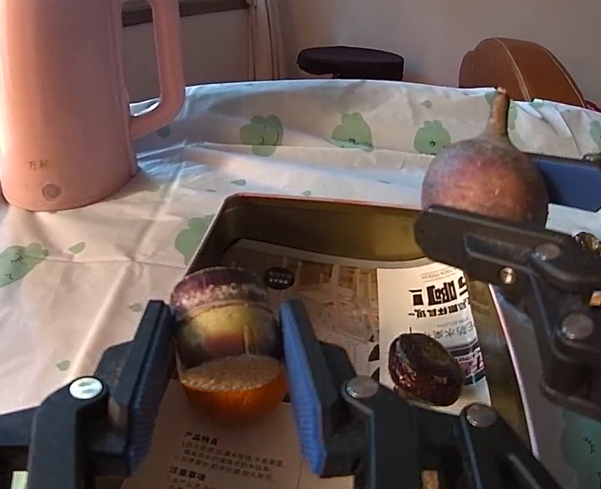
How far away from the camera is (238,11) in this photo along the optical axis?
6.516 ft

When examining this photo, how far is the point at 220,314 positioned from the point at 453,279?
0.171 metres

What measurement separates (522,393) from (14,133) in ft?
1.232

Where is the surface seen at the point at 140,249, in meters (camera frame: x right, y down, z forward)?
(-0.111, 0.004, 0.264)

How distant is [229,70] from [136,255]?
2.045 meters

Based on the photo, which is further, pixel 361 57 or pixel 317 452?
pixel 361 57

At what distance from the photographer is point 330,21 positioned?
2.289 meters

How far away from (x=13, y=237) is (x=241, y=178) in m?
0.207

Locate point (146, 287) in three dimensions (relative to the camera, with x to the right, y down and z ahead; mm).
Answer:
(-93, 28, 233)

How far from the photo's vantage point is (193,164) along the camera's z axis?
1.235 feet

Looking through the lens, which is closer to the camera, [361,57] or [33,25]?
[33,25]

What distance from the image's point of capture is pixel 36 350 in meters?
0.182

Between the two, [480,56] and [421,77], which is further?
[421,77]

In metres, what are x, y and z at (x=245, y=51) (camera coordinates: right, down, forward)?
(-0.292, -1.125, 2.150)

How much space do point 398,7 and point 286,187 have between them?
235.1cm

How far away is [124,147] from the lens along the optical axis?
336mm

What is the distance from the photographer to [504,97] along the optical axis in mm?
119

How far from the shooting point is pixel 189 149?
15.20 inches

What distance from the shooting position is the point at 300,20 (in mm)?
2328

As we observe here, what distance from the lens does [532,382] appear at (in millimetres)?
186

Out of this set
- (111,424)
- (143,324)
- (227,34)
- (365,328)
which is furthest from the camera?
(227,34)

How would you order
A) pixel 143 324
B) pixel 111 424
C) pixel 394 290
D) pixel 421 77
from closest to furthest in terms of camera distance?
pixel 111 424 < pixel 143 324 < pixel 394 290 < pixel 421 77

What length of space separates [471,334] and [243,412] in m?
0.124
